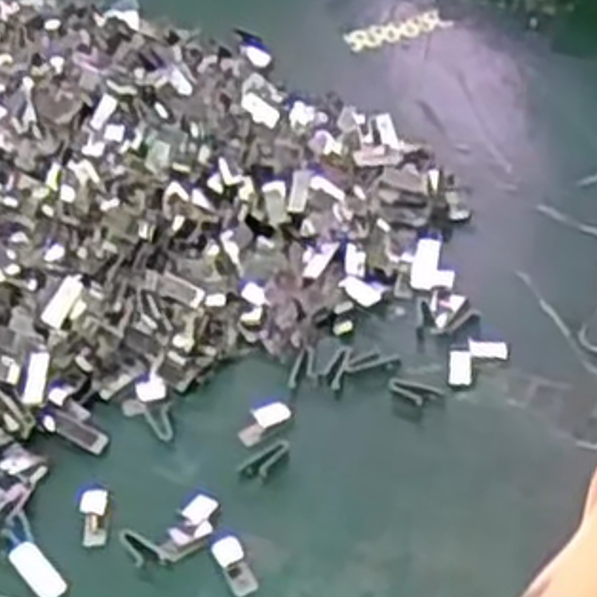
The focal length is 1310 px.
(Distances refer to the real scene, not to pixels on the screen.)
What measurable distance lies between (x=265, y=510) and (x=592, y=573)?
138 millimetres

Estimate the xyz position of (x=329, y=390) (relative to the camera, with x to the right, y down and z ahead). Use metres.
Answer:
(0.008, 0.024, 0.337)

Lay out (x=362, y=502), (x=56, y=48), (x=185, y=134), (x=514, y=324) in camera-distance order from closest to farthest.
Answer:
(x=362, y=502)
(x=514, y=324)
(x=185, y=134)
(x=56, y=48)

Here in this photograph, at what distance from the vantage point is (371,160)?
1.276 feet

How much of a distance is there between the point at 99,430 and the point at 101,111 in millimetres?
121

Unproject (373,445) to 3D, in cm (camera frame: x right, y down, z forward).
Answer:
(1.9, 3.7, 32.4)

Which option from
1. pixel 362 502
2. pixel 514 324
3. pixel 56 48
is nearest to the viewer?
pixel 362 502

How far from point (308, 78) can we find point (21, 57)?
9.7 cm

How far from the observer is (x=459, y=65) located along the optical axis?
1.438ft

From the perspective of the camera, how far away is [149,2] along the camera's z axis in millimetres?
549

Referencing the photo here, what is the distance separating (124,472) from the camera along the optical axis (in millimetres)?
327

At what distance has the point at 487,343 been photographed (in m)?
0.34

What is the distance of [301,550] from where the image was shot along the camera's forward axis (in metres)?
0.30

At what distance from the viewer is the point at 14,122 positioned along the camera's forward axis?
406mm

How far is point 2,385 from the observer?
1.119 ft

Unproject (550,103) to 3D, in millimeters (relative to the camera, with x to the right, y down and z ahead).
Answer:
(82, -63, 420)

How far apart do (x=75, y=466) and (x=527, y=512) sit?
112 mm

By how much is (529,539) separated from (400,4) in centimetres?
23.7

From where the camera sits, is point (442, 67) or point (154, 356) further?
point (442, 67)

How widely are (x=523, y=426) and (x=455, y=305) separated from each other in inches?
1.77

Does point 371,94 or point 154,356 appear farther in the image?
point 371,94

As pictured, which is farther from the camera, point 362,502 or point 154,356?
point 154,356

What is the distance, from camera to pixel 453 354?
338 millimetres
